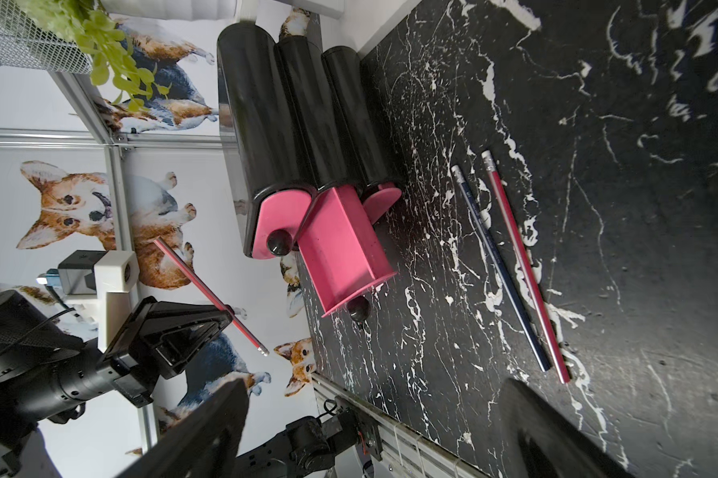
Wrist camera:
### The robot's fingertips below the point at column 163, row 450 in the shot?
no

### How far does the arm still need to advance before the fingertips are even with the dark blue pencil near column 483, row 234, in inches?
about 7 in

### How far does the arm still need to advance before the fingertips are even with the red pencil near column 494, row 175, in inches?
about 7 in

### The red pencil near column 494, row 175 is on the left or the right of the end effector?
right

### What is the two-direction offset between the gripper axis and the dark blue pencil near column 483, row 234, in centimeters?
10 cm to the right, 2 cm down

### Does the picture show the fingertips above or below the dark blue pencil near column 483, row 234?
below

